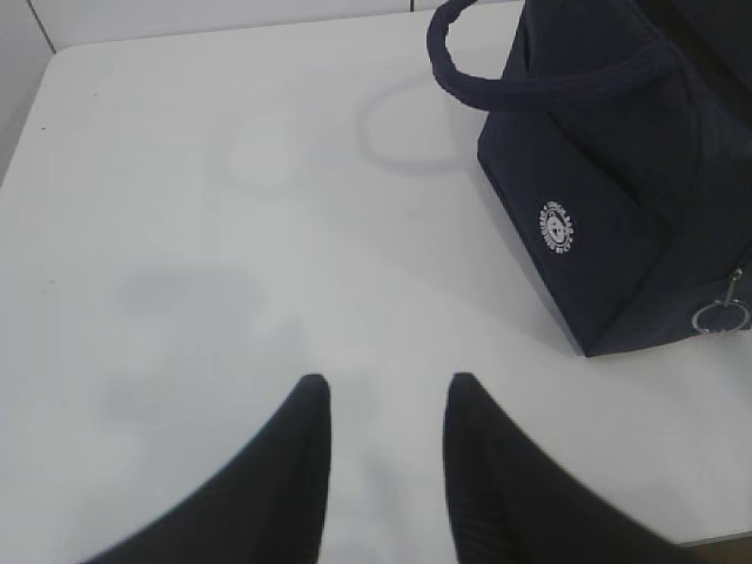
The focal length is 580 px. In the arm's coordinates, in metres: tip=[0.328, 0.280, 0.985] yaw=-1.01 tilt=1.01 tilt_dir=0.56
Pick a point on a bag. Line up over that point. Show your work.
Bag: pixel (615, 146)
Where the gripper would land: below the picture
Gap right in the picture ~ 0.130 m
Gap up in the picture ~ 0.202 m
Picture right, in the arm's axes = (cos(yaw), sin(yaw)) = (cos(-1.01), sin(-1.01)) = (0.532, -0.847)
Picture up, in the arm's axes = (-sin(yaw), cos(yaw)) = (0.847, 0.532)
Move = gap right * picture right + gap up * picture up = 0.130 * (0.532, -0.847) + 0.202 * (0.847, 0.532) = (0.240, -0.003) m
Target = tip + move = (0.328, 0.280) + (0.240, -0.003) = (0.568, 0.277) m
Distance to move = sqrt(0.240**2 + (-0.003)**2) = 0.240 m
Lined up to begin with (within 0.02 m)? 0.240 >= 0.02, so no
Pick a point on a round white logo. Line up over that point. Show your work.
Round white logo: pixel (557, 229)
Where the gripper would land: below the picture
Gap right in the picture ~ 0.122 m
Gap up in the picture ~ 0.213 m
Picture right, in the arm's axes = (cos(yaw), sin(yaw)) = (cos(-1.01), sin(-1.01)) = (0.532, -0.847)
Picture up, in the arm's axes = (-sin(yaw), cos(yaw)) = (0.847, 0.532)
Move = gap right * picture right + gap up * picture up = 0.122 * (0.532, -0.847) + 0.213 * (0.847, 0.532) = (0.245, 0.010) m
Target = tip + move = (0.328, 0.280) + (0.245, 0.010) = (0.573, 0.290) m
Distance to move = sqrt(0.245**2 + 0.010**2) = 0.245 m
Lined up to begin with (within 0.02 m)? 0.245 >= 0.02, so no
